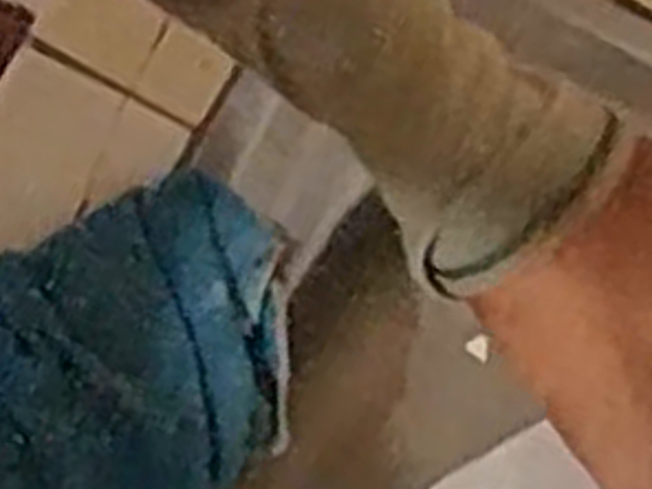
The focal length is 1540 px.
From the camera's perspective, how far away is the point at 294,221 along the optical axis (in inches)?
22.58

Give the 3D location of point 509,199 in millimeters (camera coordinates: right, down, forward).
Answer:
(43, -11, 361)

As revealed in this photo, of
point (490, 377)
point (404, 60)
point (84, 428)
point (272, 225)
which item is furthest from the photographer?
point (490, 377)

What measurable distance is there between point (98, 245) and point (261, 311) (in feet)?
0.214

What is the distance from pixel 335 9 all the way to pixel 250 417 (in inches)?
8.86

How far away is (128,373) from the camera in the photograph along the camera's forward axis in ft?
1.709

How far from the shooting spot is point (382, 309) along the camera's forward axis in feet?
2.424

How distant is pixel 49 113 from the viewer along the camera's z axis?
1.848 feet

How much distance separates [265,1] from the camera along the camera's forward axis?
0.361m

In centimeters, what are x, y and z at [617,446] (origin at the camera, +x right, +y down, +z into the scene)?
(6.9, 4.7, 36.9)

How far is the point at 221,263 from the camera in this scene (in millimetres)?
548

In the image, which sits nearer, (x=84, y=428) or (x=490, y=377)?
(x=84, y=428)

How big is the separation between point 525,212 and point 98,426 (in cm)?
20.9

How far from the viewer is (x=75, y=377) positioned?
516 mm

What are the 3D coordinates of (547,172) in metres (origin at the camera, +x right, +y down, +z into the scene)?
(0.052, -0.017, 0.363)

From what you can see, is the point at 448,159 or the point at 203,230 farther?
the point at 203,230

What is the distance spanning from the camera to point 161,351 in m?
0.527

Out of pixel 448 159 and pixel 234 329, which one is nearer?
pixel 448 159

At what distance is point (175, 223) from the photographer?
54.8 centimetres

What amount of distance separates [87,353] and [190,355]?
0.119 feet

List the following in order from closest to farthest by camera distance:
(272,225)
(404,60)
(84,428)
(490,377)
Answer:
(404,60)
(84,428)
(272,225)
(490,377)

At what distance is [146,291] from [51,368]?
42 mm

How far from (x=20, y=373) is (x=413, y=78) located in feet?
0.694
